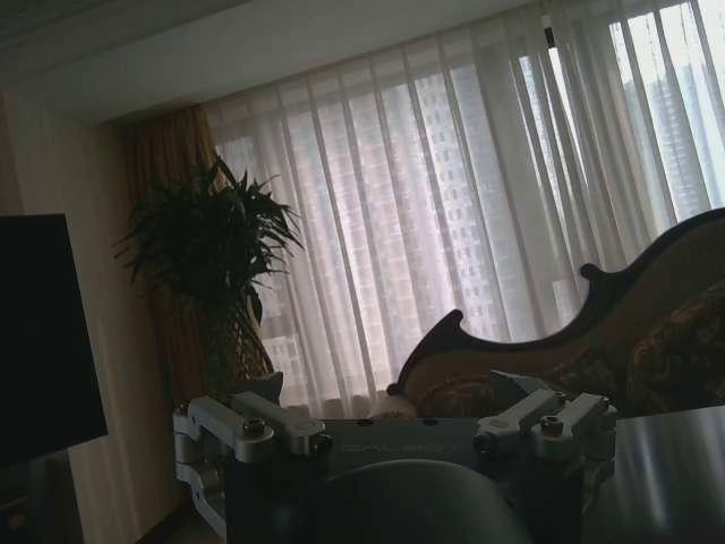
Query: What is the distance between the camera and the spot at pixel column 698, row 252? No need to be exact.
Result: Somewhere near 161 cm.
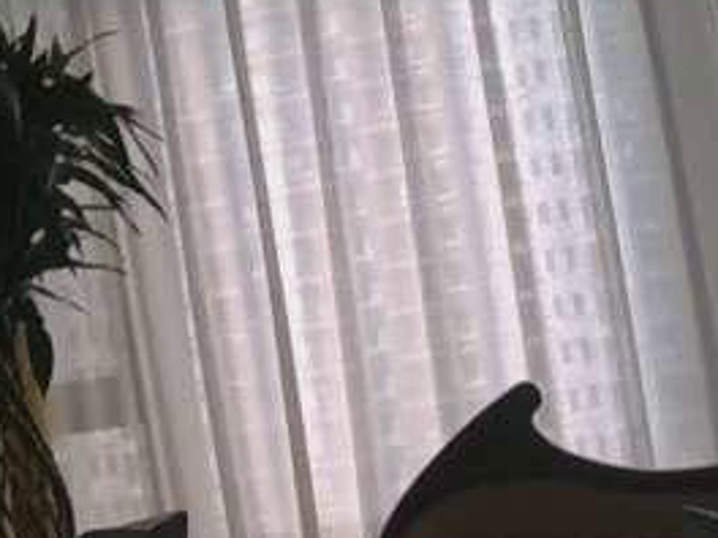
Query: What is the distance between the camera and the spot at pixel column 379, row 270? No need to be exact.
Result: Somewhere near 243 cm.
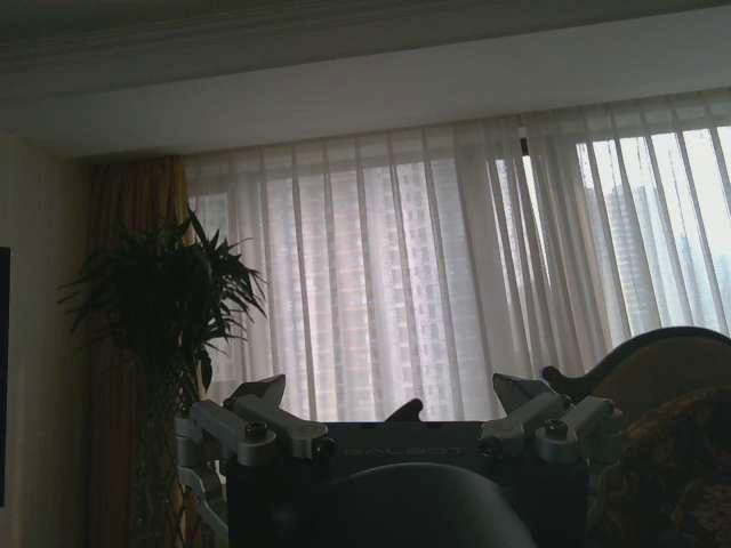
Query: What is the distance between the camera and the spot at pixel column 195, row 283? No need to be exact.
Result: Somewhere near 169 cm.
